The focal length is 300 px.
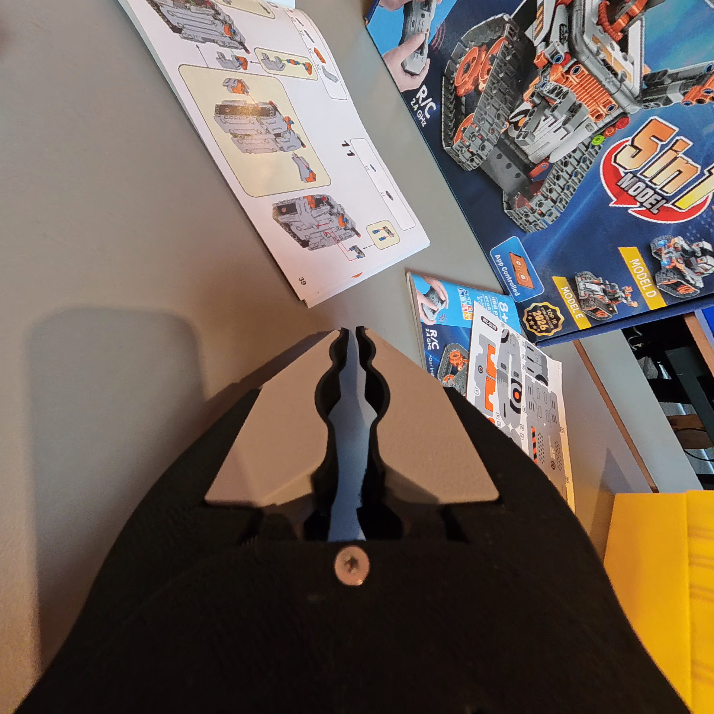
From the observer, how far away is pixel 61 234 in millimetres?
105

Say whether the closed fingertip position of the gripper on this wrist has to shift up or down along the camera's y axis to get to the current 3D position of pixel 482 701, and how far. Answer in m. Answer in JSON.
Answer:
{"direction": "down", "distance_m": 0.056}

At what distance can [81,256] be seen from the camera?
0.106 metres

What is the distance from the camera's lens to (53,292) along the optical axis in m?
0.100

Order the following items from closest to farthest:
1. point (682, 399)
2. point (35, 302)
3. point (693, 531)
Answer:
point (35, 302)
point (693, 531)
point (682, 399)

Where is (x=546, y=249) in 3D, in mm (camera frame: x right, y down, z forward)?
(146, -83, 231)

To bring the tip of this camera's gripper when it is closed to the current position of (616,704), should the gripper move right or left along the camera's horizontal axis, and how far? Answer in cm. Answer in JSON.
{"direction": "right", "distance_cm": 3.4}

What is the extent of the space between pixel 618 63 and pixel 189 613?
293 millimetres

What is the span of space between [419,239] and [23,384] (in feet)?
0.710

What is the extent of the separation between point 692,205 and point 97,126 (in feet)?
0.985

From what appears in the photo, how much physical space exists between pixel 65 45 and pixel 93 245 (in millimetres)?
89

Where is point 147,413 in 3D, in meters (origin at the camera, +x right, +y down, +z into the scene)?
(-0.073, 0.020, 0.105)

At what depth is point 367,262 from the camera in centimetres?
18.4

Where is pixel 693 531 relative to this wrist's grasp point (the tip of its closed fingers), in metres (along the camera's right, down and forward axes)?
(0.252, 0.143, 0.070)

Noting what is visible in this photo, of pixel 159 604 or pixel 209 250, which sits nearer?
pixel 159 604

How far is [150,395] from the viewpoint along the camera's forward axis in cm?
10.7

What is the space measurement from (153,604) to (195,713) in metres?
0.015

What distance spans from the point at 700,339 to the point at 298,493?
1.662 meters

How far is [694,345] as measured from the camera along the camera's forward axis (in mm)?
1188

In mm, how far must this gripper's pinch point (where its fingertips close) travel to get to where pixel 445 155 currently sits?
203

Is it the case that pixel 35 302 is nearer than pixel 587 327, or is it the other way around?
pixel 35 302

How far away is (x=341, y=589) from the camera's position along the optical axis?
0.048 metres

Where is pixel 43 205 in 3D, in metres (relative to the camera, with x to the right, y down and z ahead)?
(-0.109, -0.052, 0.104)

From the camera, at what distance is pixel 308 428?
82 mm

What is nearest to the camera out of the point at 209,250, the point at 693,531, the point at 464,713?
the point at 464,713

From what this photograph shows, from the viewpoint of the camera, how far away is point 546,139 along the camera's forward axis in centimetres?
20.4

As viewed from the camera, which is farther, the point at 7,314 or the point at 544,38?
the point at 544,38
